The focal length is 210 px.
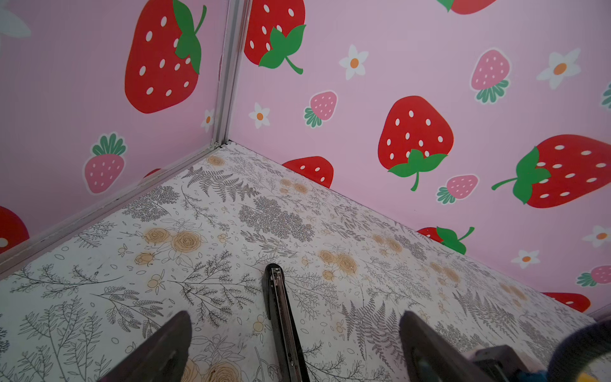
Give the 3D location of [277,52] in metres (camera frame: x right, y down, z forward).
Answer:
(-0.049, -0.338, 0.522)

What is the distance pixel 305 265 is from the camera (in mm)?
370

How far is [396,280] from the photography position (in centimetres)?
42.3

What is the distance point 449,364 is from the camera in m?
0.063

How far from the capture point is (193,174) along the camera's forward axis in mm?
445

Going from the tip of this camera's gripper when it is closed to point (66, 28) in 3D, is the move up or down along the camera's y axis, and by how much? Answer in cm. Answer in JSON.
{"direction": "up", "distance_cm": 23.1}

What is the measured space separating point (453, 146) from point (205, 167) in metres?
0.592

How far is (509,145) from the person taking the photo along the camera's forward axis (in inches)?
19.38

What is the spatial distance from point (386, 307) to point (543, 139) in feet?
1.656

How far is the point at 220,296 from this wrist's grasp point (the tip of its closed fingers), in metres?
0.222

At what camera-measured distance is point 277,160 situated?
64.9cm

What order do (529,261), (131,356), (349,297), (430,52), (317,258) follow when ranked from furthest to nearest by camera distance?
1. (529,261)
2. (430,52)
3. (317,258)
4. (349,297)
5. (131,356)

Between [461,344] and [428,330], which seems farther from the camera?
[461,344]

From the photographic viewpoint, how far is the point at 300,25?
48.7cm

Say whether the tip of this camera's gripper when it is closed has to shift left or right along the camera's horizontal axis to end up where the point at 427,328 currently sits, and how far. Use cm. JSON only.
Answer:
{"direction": "right", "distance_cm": 4.9}

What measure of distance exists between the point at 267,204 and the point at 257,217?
46mm

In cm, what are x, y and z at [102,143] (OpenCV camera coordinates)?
(-29.8, -8.3, 32.7)

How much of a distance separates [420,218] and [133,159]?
71.1cm

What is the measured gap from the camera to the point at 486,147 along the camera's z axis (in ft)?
1.659

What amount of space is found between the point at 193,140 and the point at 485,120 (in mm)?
699

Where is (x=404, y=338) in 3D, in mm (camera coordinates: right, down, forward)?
(45, 54, 89)

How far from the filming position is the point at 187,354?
0.090 metres

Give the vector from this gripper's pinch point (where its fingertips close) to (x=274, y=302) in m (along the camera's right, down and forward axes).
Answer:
(-0.028, 0.071, 0.177)

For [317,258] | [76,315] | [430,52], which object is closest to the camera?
[76,315]

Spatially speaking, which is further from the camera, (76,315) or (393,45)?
(393,45)

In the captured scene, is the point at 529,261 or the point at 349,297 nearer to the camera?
the point at 349,297

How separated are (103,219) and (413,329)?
15.43 inches
